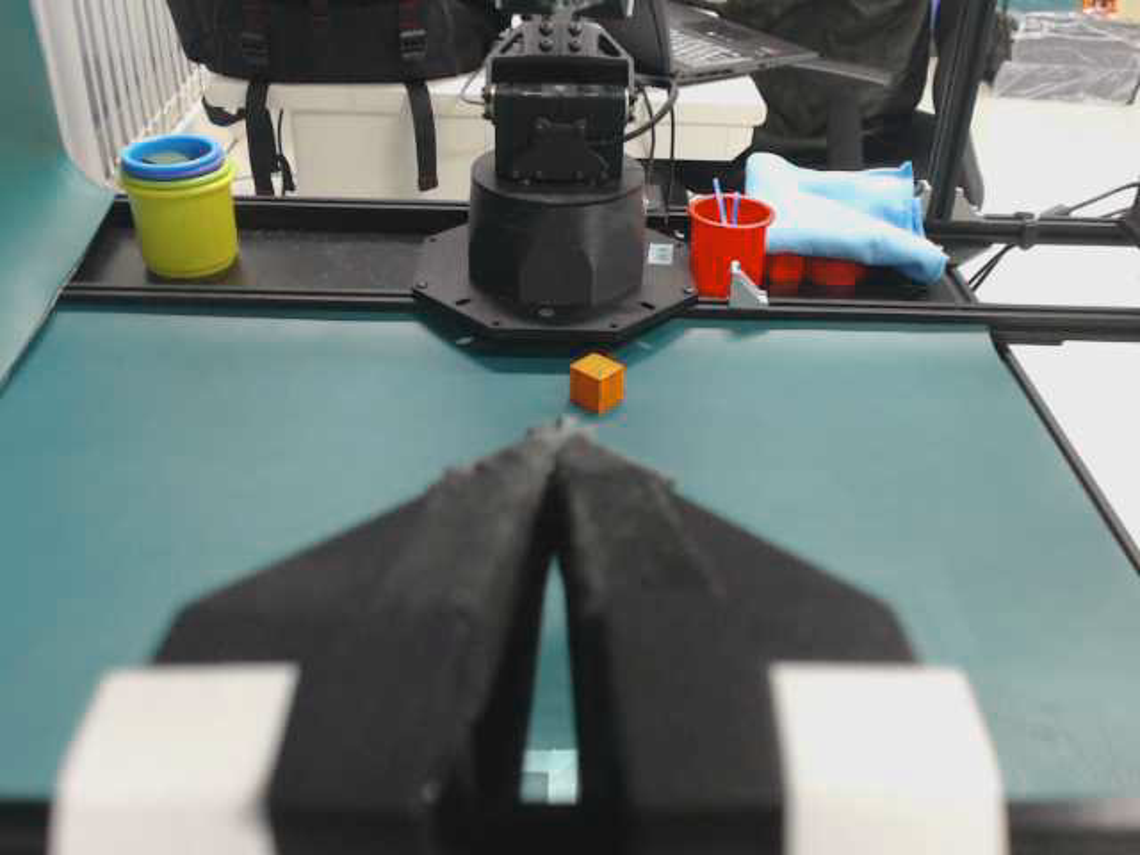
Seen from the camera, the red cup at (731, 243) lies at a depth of 31 in.
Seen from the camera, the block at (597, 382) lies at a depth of 27 in.
